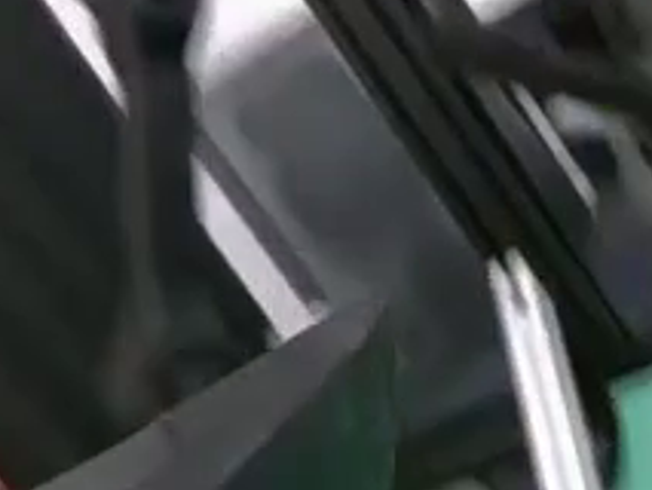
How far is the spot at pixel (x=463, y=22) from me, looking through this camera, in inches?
18.6 in.

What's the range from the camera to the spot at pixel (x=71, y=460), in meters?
2.362 m.

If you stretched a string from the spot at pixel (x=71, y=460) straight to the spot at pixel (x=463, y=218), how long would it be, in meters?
1.999 m.

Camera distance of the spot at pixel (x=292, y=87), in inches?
84.1 in.

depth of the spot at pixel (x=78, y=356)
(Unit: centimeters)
241.2 cm.

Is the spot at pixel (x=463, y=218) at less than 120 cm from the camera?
Yes.

